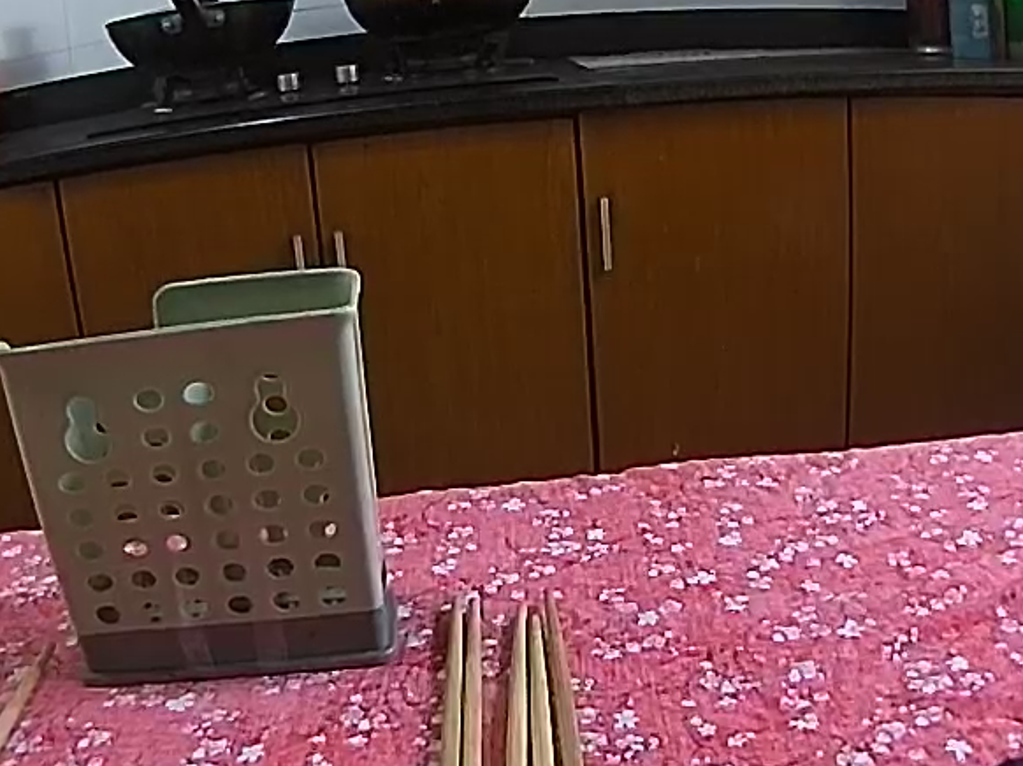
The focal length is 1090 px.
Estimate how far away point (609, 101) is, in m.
1.48
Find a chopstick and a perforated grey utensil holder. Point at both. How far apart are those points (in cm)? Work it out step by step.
Chopstick: at (561, 677), depth ≈ 39.4 cm
Perforated grey utensil holder: at (199, 455), depth ≈ 37.5 cm
Offset across the image ≈ 15.2 cm
Depth offset = 39.4 − 37.5 = 1.9 cm
Straight-line distance = √(offset across the image² + depth offset²) = √(15.2² + 1.9²) = 15.3 cm
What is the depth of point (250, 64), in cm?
163.3
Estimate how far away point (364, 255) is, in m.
1.53
